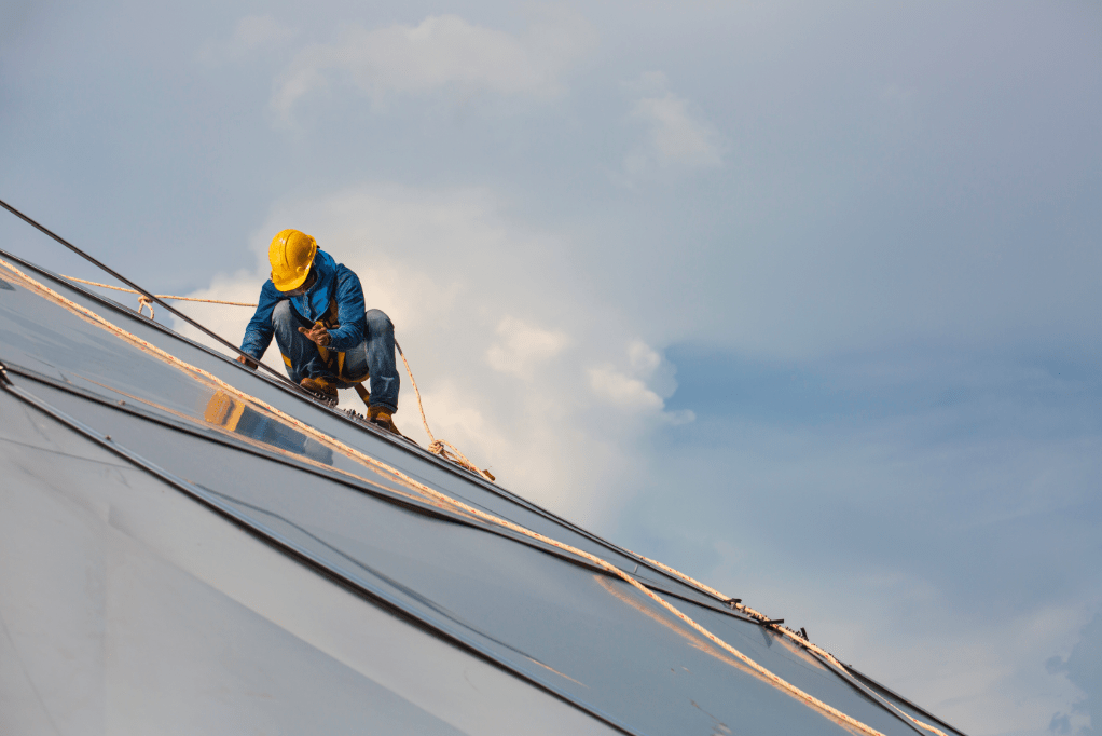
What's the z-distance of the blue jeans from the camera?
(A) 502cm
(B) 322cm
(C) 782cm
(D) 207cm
(A)

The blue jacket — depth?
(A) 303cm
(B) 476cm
(B)

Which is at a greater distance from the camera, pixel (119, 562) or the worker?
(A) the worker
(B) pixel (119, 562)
(A)

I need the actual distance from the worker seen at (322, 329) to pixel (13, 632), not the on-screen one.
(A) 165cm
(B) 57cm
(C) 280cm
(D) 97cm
(C)

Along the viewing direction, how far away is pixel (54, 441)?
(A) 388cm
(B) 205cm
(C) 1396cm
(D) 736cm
(B)

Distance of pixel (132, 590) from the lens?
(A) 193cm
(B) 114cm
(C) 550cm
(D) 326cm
(A)

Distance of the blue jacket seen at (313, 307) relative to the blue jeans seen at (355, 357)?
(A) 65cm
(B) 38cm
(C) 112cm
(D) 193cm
(B)

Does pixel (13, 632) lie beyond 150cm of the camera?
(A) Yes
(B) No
(A)

